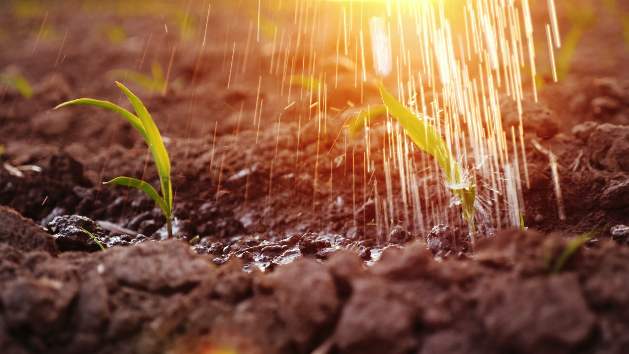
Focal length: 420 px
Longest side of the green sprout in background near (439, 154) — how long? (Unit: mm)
Estimated 115 mm.

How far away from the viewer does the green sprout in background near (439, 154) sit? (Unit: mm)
It's 260 mm away.

